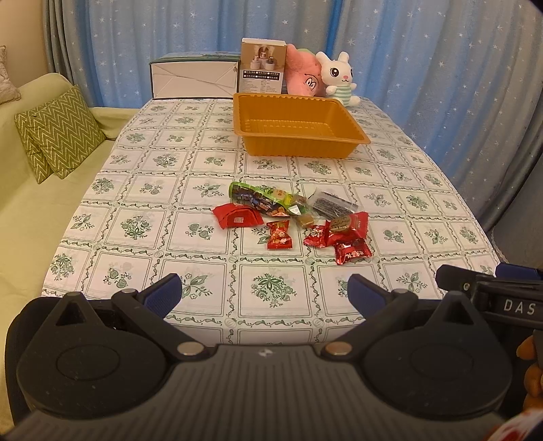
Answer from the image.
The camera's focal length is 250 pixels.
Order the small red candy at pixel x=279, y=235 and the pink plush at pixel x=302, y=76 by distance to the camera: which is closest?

small red candy

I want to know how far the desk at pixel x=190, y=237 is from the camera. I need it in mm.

343

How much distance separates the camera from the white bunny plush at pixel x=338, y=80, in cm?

67.5

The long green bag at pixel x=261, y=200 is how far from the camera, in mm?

373

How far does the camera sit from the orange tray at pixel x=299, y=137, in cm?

44.5

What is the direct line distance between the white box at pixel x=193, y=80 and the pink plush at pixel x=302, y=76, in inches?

13.1

